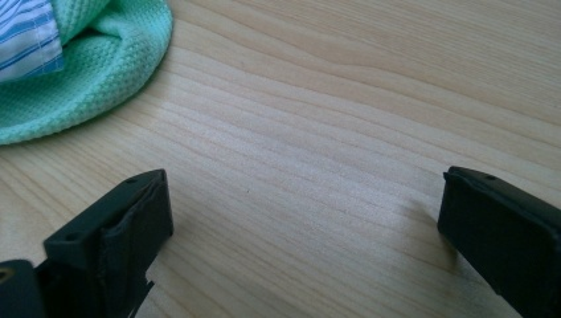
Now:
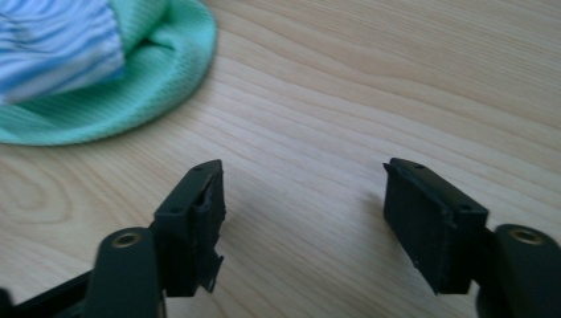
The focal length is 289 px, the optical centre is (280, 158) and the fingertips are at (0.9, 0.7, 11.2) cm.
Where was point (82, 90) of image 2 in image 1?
[11, 83]
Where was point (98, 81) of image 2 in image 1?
[30, 73]
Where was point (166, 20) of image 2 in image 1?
[115, 7]
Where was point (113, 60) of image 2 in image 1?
[48, 49]
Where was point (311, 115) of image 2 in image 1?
[275, 108]
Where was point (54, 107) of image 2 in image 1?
out of view
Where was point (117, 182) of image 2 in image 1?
[55, 186]
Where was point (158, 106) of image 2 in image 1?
[102, 101]
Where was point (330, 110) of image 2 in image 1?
[295, 102]
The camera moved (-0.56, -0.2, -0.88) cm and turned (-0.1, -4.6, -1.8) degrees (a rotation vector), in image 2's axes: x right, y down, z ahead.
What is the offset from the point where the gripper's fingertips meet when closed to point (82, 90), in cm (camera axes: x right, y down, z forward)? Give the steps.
In image 1: (11, 83)
Lens distortion: small
Corrected for the turn = (11, 83) rotated by (0.1, 4.6, 1.8) degrees = (54, 80)
Disparity in x = 54 - 82 = -28 px
Pixels from centre = 54 - 280 = -226 px
Depth = (focal length * move right - pixels from centre * move ahead) / disparity = (289 * (-0.56) - (-226) * (-0.88)) / (-28) = (-161.84 - 198.88) / (-28) = -360.72 / (-28) = 12.9 cm
Right of the camera = (x - centre x) * depth / focal length = (82 - 280) * 12.9 / 289 = -8.8 cm
Down from the camera = (y - centre y) * depth / focal length = (90 - 158) * 12.9 / 289 = -3.0 cm
From the fingertips = (right, down, depth) - fingertips = (-8.8, -3.0, 12.9) - (0.9, 0.7, 11.2) = (-9.7, -3.7, 1.7) cm
Would closing now pinch that exact spot? no
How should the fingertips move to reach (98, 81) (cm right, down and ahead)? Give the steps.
In image 1: (30, 73)
Lens distortion: small
Corrected for the turn = (30, 73) rotated by (0.1, 4.6, 1.8) degrees = (70, 71)
Disparity in x = 70 - 98 = -28 px
Pixels from centre = 70 - 280 = -210 px
Depth = (focal length * move right - pixels from centre * move ahead) / disparity = (289 * (-0.56) - (-210) * (-0.88)) / (-28) = (-161.84 - 184.8) / (-28) = -346.64 / (-28) = 12.4 cm
Right of the camera = (x - centre x) * depth / focal length = (98 - 280) * 12.4 / 289 = -7.8 cm
Down from the camera = (y - centre y) * depth / focal length = (81 - 158) * 12.4 / 289 = -3.3 cm
From the fingertips = (right, down, depth) - fingertips = (-7.8, -3.3, 12.4) - (0.9, 0.7, 11.2) = (-8.7, -4.0, 1.2) cm
Would closing now pinch that exact spot? no
